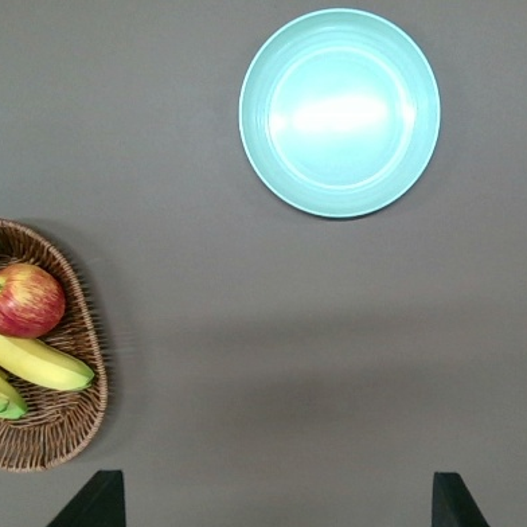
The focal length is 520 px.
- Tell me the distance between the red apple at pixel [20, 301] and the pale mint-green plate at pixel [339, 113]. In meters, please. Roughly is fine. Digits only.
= 0.36
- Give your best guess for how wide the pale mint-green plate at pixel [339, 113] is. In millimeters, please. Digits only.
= 198
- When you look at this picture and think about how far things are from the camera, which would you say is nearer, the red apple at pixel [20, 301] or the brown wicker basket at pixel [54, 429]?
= red apple
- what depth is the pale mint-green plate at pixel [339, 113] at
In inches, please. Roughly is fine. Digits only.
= 21
